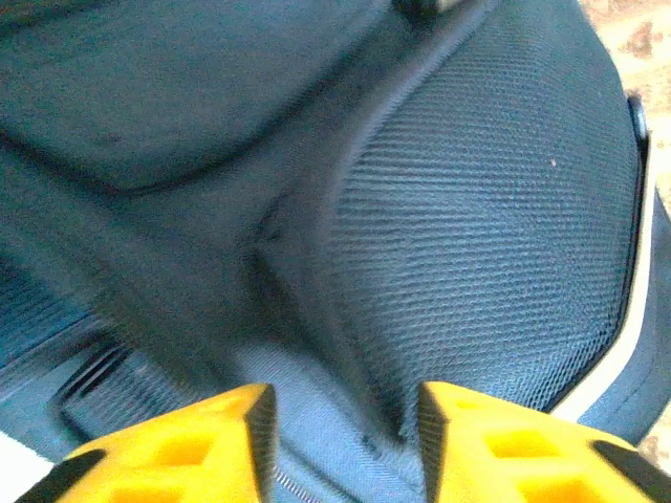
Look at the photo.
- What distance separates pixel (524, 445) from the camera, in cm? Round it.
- Roughly 7 cm
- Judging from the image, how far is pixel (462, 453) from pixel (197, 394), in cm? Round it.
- Roughly 7 cm
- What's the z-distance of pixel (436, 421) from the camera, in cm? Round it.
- Roughly 8 cm
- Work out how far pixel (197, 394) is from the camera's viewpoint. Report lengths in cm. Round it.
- Roughly 10 cm
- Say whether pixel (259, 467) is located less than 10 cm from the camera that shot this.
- Yes
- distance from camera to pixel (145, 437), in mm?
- Roughly 67 mm
